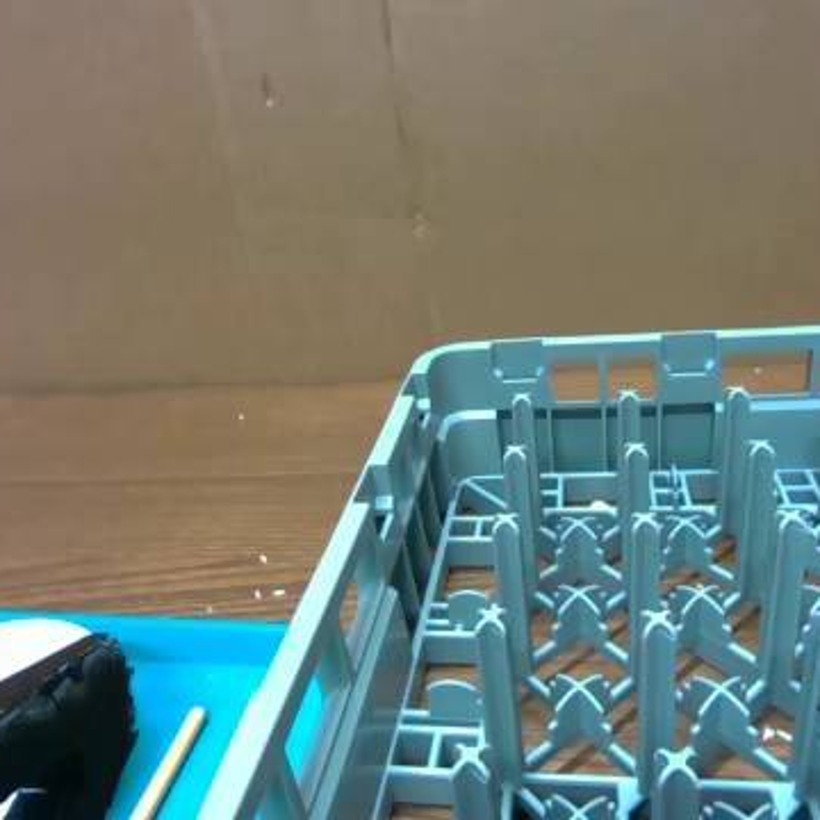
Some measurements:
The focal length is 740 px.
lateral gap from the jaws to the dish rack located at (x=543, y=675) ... Right by 2.7 centimeters
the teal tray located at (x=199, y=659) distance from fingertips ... 30.6 centimeters
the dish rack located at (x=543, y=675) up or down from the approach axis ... Down
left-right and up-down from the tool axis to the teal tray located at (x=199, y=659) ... Left by 13.6 centimeters; down by 18.7 centimeters
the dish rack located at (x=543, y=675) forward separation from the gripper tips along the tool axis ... 17.1 centimeters
